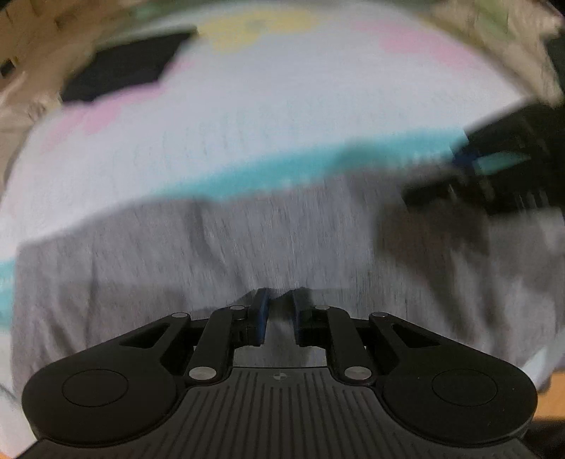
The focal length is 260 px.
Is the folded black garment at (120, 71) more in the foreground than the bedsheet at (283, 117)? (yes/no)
No.
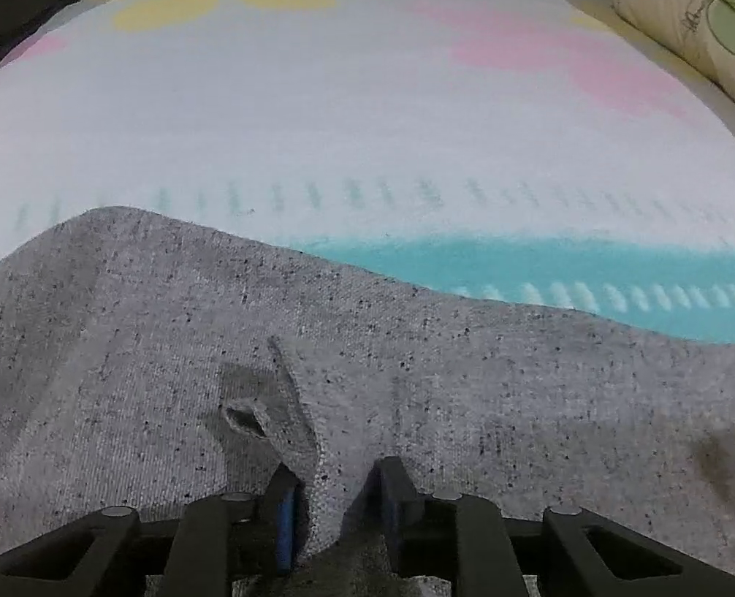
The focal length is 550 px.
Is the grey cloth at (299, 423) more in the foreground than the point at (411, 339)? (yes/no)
Yes.
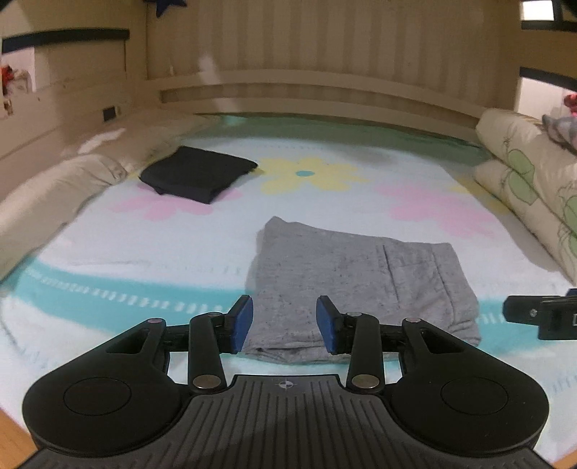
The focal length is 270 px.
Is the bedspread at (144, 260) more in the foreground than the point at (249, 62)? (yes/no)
Yes.
